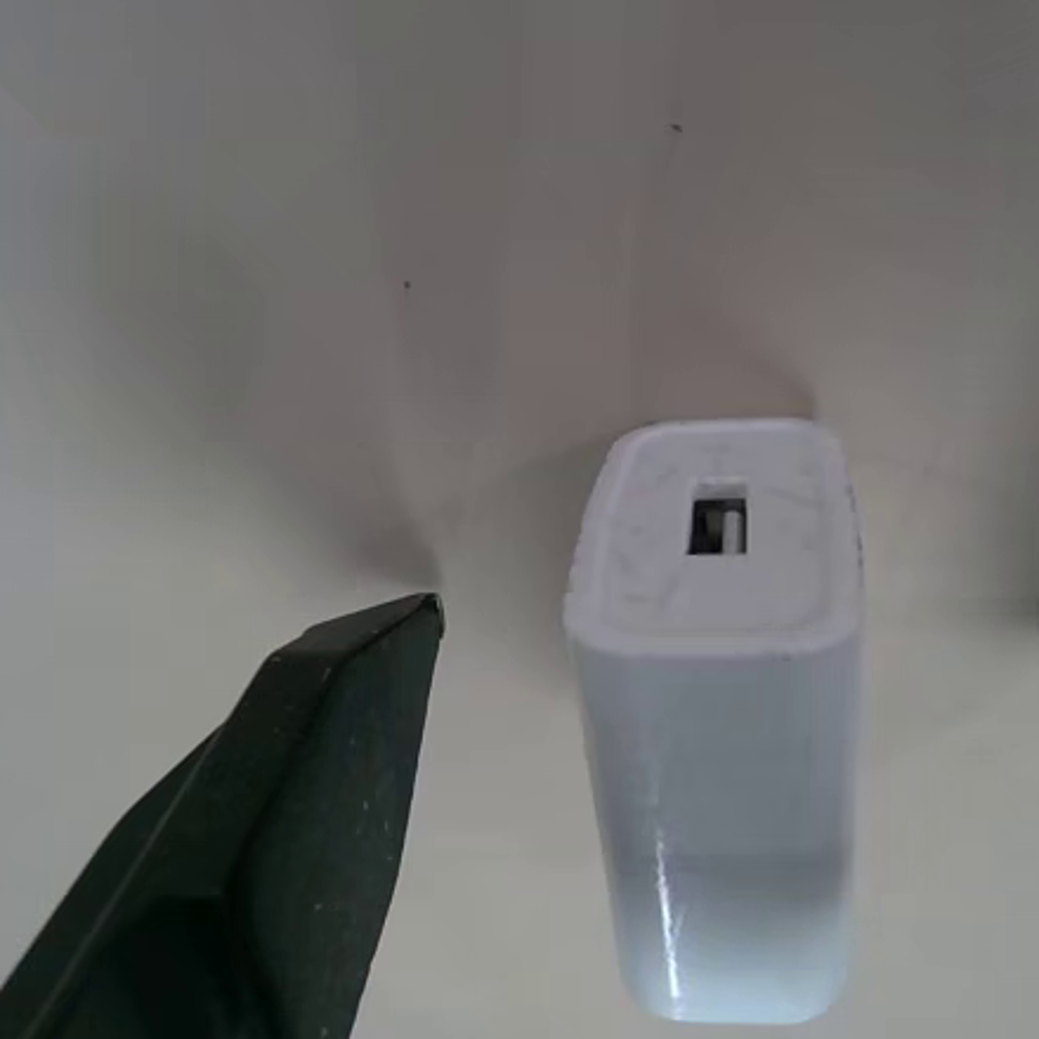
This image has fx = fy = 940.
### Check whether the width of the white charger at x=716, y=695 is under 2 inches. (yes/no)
yes

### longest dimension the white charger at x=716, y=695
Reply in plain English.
The maximum extent of the white charger at x=716, y=695 is roughly 2.4 inches.

